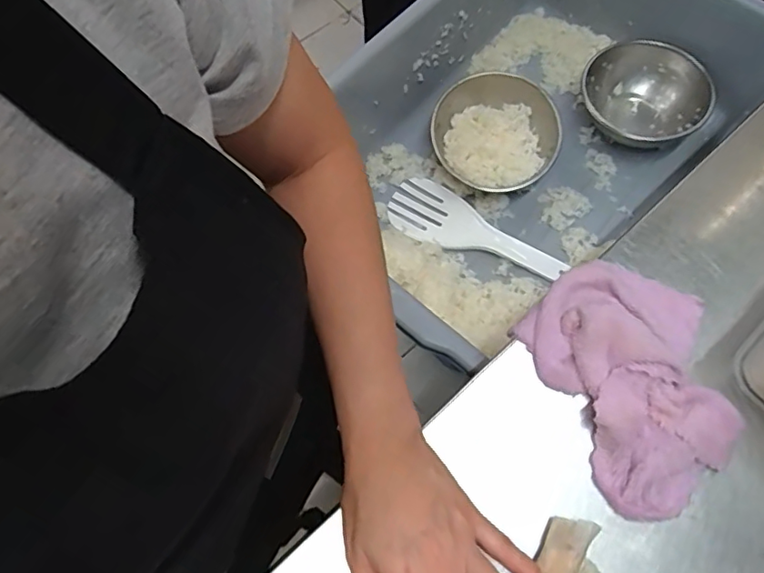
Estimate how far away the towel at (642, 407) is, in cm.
40.6
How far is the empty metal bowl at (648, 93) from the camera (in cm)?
79.3
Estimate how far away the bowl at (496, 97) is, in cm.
77.8
